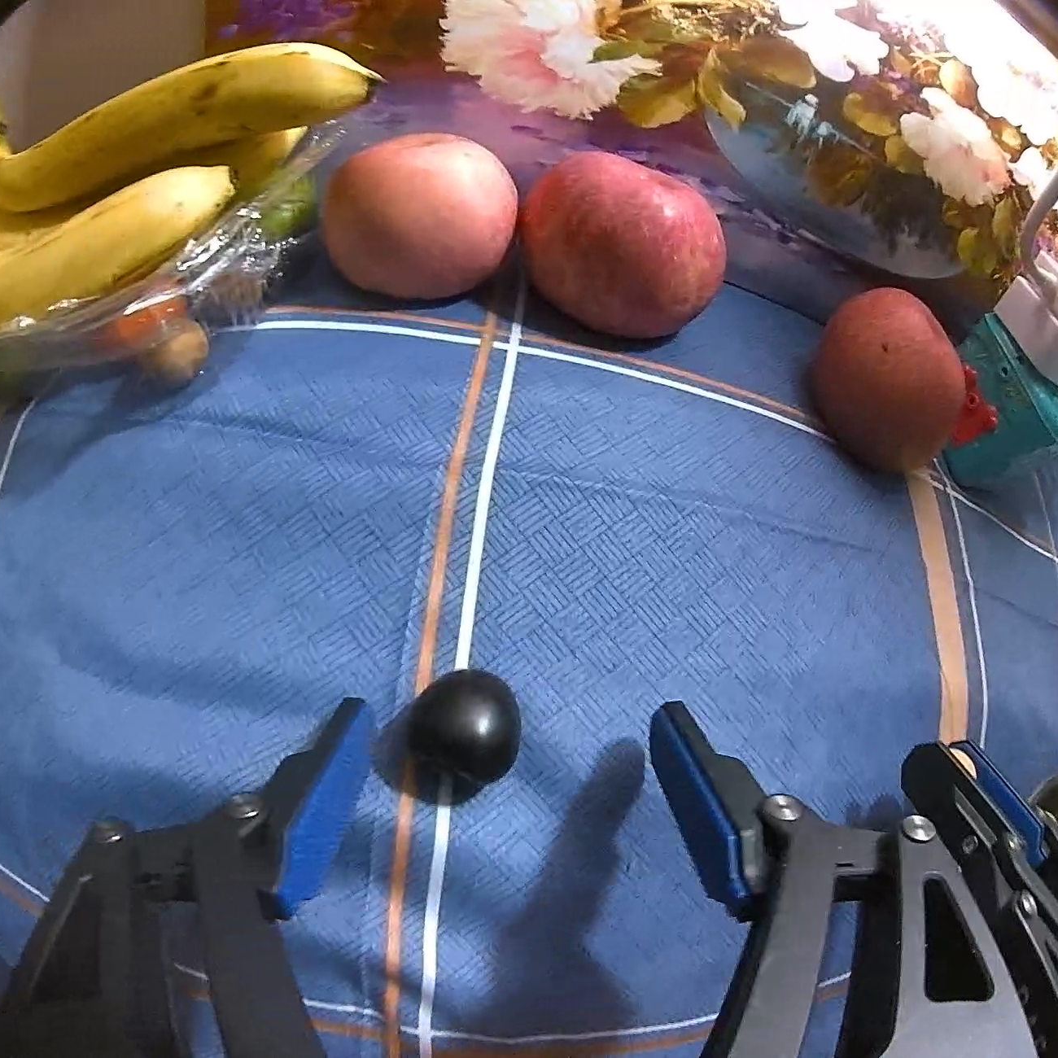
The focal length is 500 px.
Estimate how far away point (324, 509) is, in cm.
13.7
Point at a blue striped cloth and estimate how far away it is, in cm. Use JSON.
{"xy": [256, 530], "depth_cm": 13.3}
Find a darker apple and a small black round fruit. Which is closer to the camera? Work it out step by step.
Darker apple: pixel (883, 383), depth ~ 14.2 cm
Small black round fruit: pixel (465, 735), depth ~ 10.7 cm
Comparison: 10.7 < 14.2
Closer: small black round fruit
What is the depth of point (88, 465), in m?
0.129
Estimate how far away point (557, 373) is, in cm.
16.3
